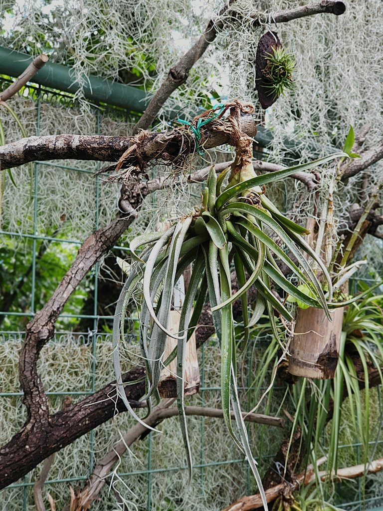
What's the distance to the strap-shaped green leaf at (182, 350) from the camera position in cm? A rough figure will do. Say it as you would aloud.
One hundred fourteen centimetres.
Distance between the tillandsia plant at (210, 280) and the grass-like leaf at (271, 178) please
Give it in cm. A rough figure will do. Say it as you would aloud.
Seventeen centimetres.
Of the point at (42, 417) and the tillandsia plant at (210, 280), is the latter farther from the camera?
No.
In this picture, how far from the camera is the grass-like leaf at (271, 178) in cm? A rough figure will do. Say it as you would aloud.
One hundred nineteen centimetres.
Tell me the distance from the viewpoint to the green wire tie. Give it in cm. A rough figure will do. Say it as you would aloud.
One hundred twenty-two centimetres.
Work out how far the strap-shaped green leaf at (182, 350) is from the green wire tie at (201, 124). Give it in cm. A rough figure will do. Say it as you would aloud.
Thirty-three centimetres.
